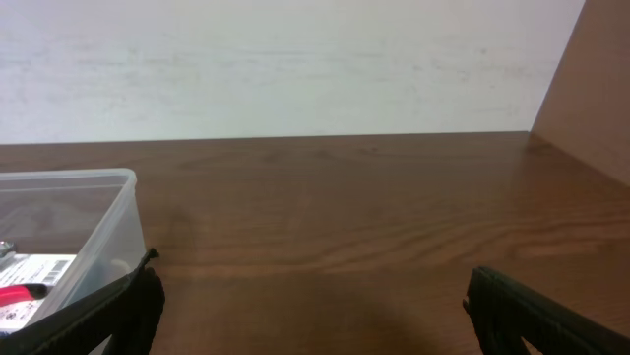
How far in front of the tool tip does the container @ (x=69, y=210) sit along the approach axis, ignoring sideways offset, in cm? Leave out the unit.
19.7
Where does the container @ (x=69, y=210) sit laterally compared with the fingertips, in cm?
24.1 to the left
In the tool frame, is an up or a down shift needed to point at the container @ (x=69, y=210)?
down
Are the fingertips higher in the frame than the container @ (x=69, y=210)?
no
